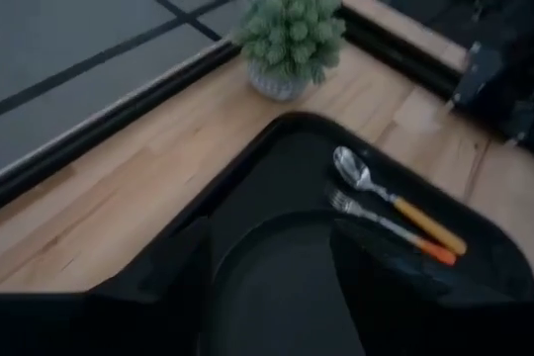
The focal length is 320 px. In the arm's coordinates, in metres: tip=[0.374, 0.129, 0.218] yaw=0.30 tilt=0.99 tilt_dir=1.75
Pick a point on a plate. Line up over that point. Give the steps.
Plate: pixel (276, 296)
Spot straight below the gripper: (217, 345)
Offset right in the image: about 0.057 m
Offset up in the image: about 0.047 m
Image right, in the arm's axes = (cos(yaw), sin(yaw)) = (cos(0.30), sin(0.30)) = (0.955, 0.296)
Image up, in the arm's axes = (-sin(yaw), cos(yaw)) = (-0.296, 0.955)
Move = offset right * image right + offset up * image up = 0.057 * (0.955, 0.296) + 0.047 * (-0.296, 0.955) = (0.041, 0.062) m
New position = tip + move = (0.374, 0.129) + (0.041, 0.062) = (0.415, 0.191) m
Distance to move = sqrt(0.041^2 + 0.062^2) = 0.074 m
Lined up before the move (within 0.02 m)? 0.074 >= 0.02, so no
